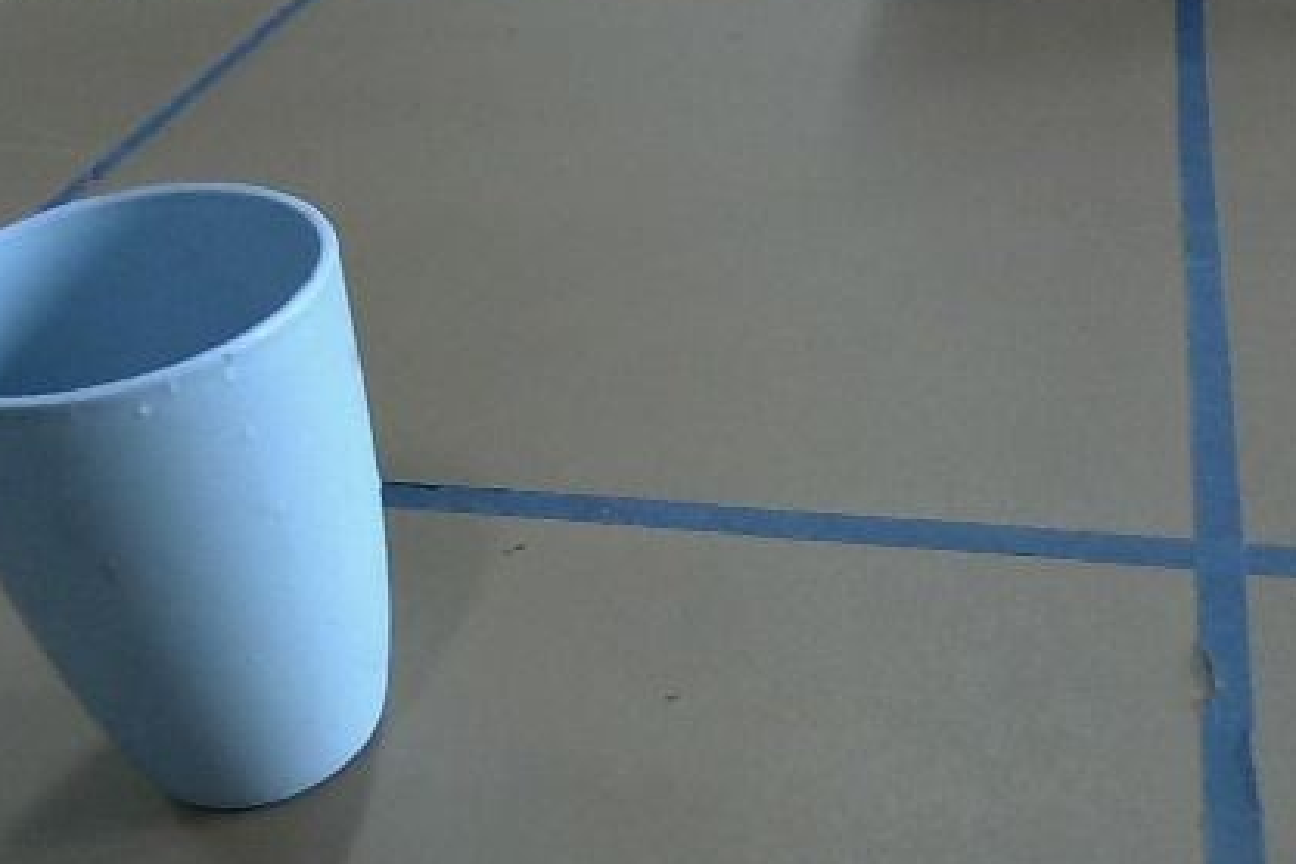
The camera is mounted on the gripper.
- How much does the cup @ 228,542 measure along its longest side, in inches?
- 4.7 in
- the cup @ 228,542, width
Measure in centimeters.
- 7.0 cm
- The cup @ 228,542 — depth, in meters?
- 0.240 m
